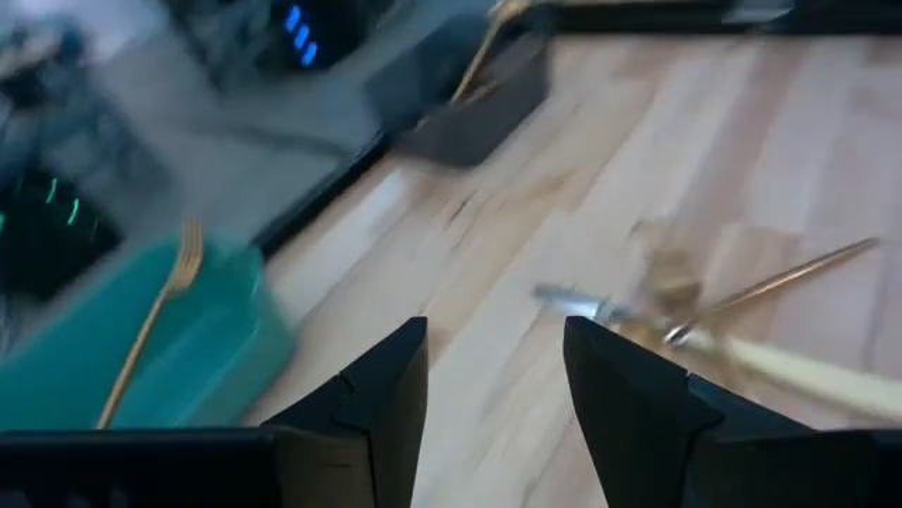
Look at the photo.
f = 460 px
TCP lateral offset to the teal bin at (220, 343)	20.7 centimeters left
the gold fork at (189, 260) lateral side relative to the gripper	left
the teal bin z distance from camera	38.0 centimeters
